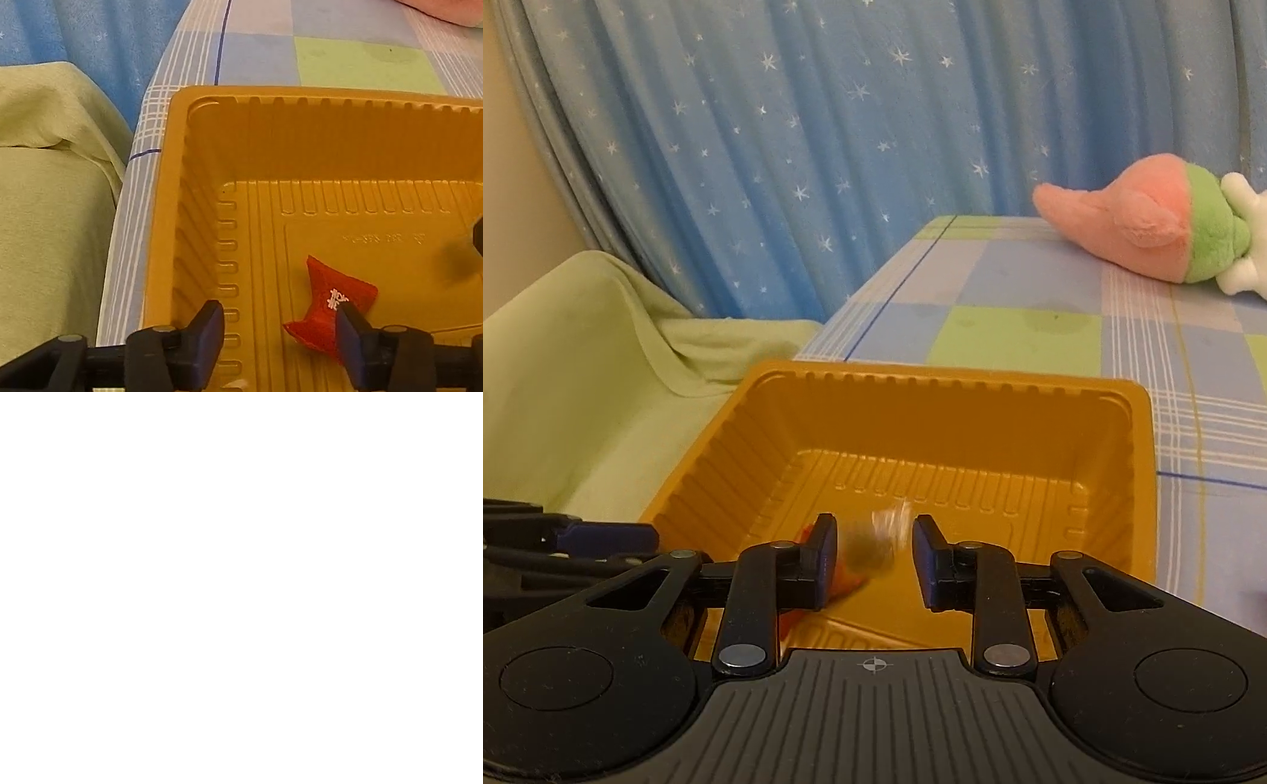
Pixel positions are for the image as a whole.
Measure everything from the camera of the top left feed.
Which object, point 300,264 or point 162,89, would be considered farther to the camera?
point 162,89

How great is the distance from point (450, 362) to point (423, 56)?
0.424 meters

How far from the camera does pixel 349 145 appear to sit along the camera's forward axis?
29.4cm

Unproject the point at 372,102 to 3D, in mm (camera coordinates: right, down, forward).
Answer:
(88, -64, 276)

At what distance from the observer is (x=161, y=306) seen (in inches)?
7.11

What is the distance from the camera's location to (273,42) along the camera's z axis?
0.428m

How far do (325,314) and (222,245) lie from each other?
0.090 meters

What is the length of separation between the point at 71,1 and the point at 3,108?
241mm

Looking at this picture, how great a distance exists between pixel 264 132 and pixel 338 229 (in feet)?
0.272

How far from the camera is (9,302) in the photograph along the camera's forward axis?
1.969 feet

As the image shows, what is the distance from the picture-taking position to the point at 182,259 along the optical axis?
0.208m

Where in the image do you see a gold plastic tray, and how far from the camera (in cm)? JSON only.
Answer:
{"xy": [408, 130], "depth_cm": 28.7}

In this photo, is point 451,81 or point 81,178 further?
point 81,178

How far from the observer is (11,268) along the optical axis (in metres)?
0.636

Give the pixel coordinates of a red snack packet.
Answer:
(327,302)

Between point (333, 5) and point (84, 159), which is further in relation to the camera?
point (84, 159)

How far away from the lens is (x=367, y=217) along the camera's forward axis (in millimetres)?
292

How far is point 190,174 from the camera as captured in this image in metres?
0.249

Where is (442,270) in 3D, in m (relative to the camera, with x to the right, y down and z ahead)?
(0.135, 0.050, 0.264)
